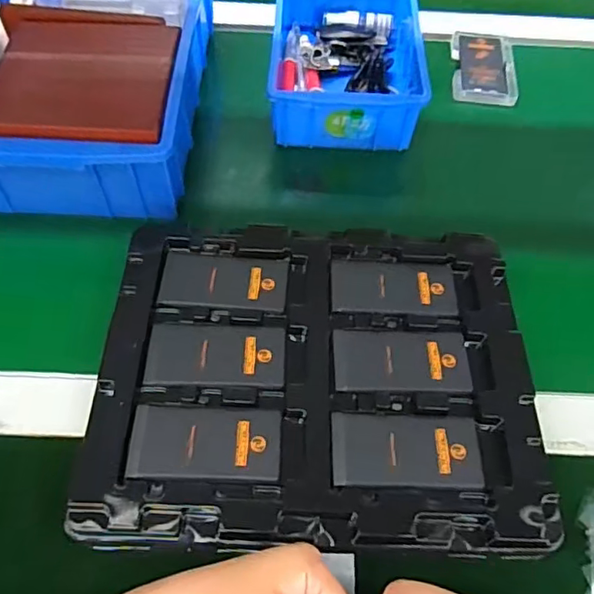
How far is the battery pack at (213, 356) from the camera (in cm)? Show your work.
Endpoints: (146, 354), (284, 357)
True size ≈ 9.1 cm
Size in the image = √((284 - 146)² + (357 - 354)²) = 138 px
Focal length ≈ 550 px
Depth = focal length × true size / size in the image = 550 × 9.1 / 138 = 36.3 cm
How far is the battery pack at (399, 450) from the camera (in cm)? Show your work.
Endpoints: (332, 450), (480, 453)
True size ≈ 9.0 cm
Size in the image = √((480 - 332)² + (453 - 450)²) = 148 px
Depth = focal length × true size / size in the image = 550 × 9.0 / 148 = 33.4 cm
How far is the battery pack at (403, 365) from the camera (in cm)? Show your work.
Endpoints: (333, 361), (468, 362)
True size ≈ 9.0 cm
Size in the image = √((468 - 333)² + (362 - 361)²) = 135 px
Depth = focal length × true size / size in the image = 550 × 9.0 / 135 = 36.7 cm
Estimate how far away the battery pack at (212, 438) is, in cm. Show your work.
Endpoints: (129, 442), (281, 448)
True size ≈ 9.2 cm
Size in the image = √((281 - 129)² + (448 - 442)²) = 152 px
Depth = focal length × true size / size in the image = 550 × 9.2 / 152 = 33.3 cm
